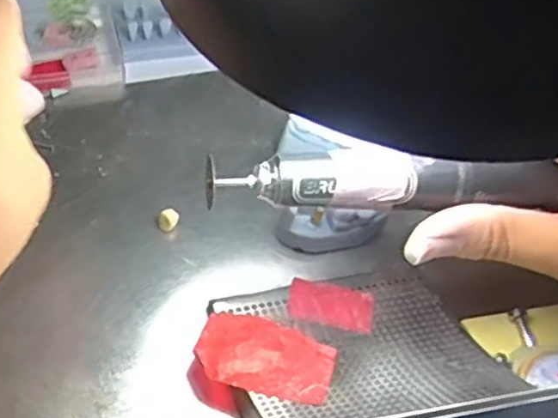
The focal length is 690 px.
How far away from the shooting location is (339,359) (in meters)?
0.286

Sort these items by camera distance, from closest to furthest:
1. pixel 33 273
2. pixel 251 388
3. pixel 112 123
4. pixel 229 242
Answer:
pixel 251 388 < pixel 33 273 < pixel 229 242 < pixel 112 123

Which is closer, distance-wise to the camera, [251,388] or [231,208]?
[251,388]

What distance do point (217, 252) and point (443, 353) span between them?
0.105 metres

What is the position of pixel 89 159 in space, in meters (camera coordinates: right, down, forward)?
(-0.097, -0.026, 0.346)

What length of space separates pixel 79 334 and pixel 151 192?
85 mm

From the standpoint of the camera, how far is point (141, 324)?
29.4cm

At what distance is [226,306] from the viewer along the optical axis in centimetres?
30.1

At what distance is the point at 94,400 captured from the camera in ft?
0.876

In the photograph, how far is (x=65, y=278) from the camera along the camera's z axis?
0.972 feet

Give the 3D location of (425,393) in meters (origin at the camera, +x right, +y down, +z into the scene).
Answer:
(0.053, 0.070, 0.271)

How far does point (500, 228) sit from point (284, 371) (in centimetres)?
9.5

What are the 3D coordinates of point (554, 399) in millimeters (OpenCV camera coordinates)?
(78, 57, 221)

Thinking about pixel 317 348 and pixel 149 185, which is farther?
pixel 149 185

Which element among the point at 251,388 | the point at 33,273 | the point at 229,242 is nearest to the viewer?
the point at 251,388

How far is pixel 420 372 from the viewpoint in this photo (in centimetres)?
28.3

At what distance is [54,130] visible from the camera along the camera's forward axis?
35.3 centimetres

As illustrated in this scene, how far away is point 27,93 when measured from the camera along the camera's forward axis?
0.868 ft

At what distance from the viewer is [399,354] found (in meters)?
0.291

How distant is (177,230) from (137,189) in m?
0.031

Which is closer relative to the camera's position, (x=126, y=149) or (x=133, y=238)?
(x=133, y=238)

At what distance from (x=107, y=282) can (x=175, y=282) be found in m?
0.031

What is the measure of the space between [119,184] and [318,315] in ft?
0.382
